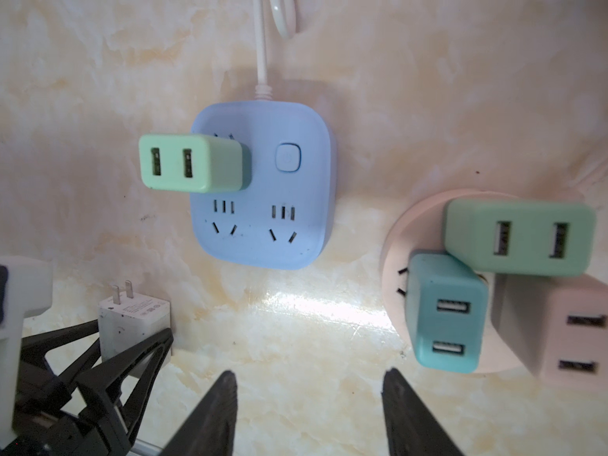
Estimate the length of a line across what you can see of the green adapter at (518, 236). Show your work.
Actual span ≈ 2.6 cm
Edges: (517, 273), (521, 199)
Span in pixels = √((521 − 517)² + (273 − 199)²) = 74 px
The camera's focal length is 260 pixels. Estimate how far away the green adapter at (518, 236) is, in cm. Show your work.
Distance from the camera = focal length × actual span ÷ span in pixels = 260 × 2.6 ÷ 74 = 9.1 cm
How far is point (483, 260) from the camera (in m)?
0.102
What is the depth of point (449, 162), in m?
0.165
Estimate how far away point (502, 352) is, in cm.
15.1
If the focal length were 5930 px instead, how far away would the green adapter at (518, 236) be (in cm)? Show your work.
Distance from the camera = focal length × actual span ÷ span in pixels = 5930 × 2.6 ÷ 74 = 208.4 cm
